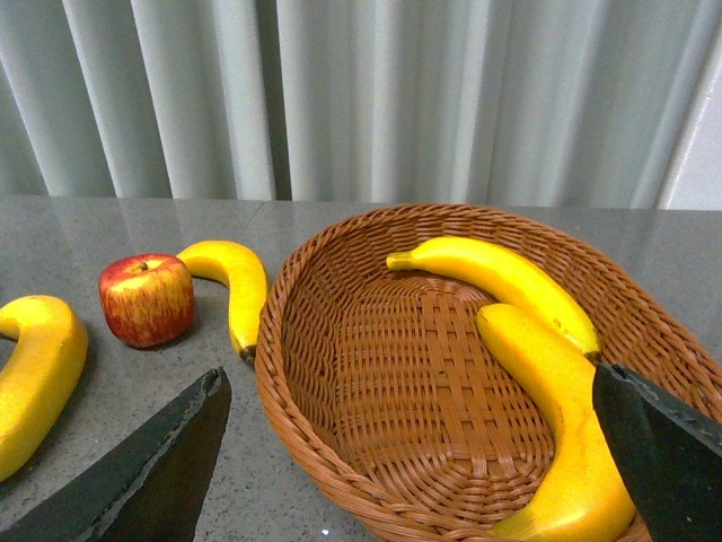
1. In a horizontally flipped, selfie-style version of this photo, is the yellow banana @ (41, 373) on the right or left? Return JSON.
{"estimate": "right"}
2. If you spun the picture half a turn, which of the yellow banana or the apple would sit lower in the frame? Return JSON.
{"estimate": "the apple"}
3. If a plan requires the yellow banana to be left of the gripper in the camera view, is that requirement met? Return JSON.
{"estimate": "yes"}
